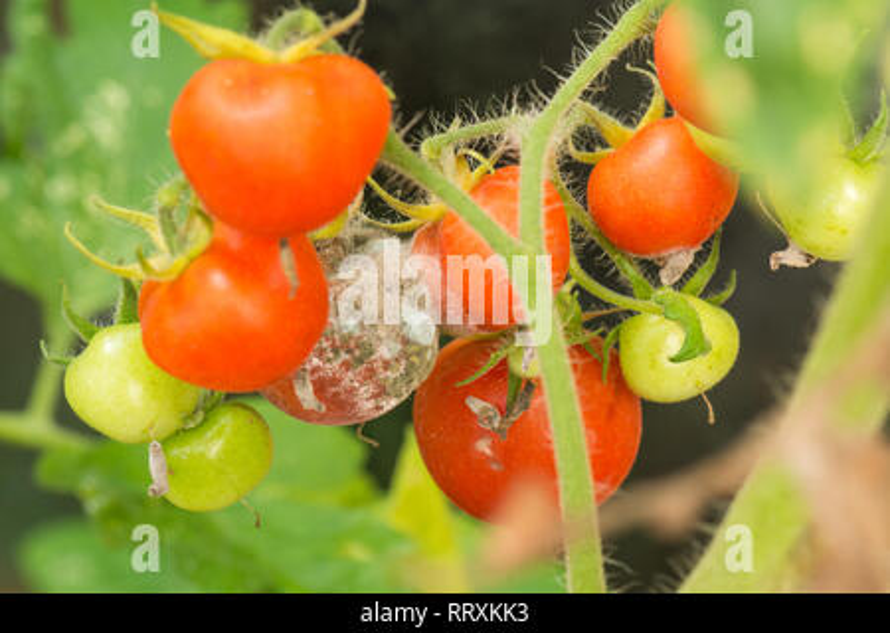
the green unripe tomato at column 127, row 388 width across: 0.018 m.
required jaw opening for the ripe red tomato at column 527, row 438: 0.037 m.
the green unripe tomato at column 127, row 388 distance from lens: 0.235 m.
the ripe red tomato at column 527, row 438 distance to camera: 0.265 m.
